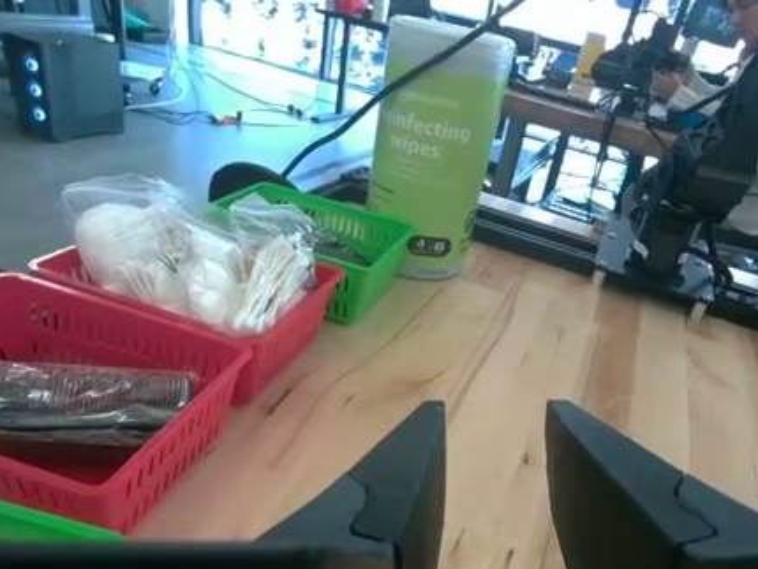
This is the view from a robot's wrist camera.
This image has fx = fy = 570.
distance left right from fingers to the red tray at 14,317?
A) 25 cm right B) 25 cm left
B
Distance from the jaw tips to the red tray at 14,317 along the approach axis?
A) 89 cm B) 20 cm C) 9 cm D) 42 cm
B
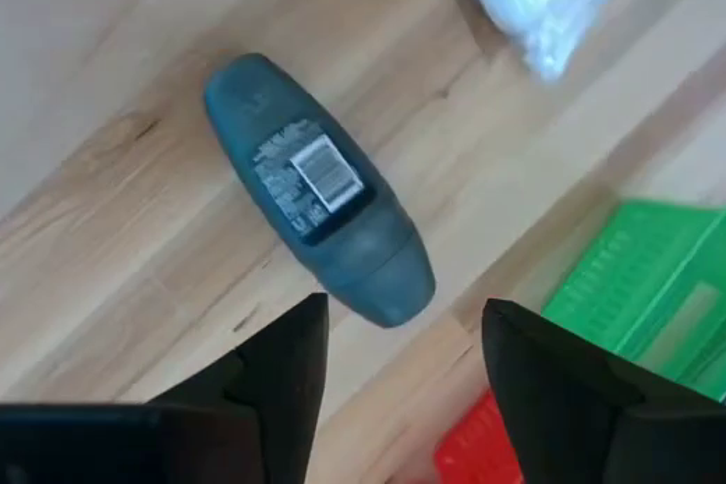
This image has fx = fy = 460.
distance left right from fingers to the white soft packet?
A) 6 cm right B) 6 cm left
A
Distance from the jaw tips to the green tray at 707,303 along the approach axis?
A) 11 cm B) 19 cm C) 34 cm D) 59 cm
B
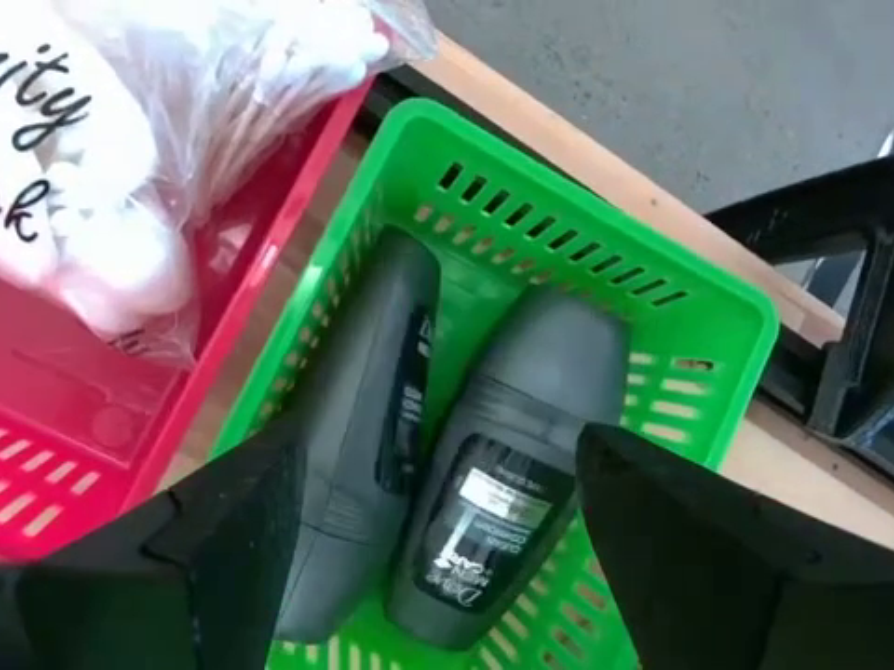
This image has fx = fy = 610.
distance left right from fingers to the green tray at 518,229?
A) 3 cm left B) 3 cm right
B
Distance from the jaw tips to the green tray along the approach axis?
A) 28 cm B) 11 cm C) 17 cm D) 7 cm
D
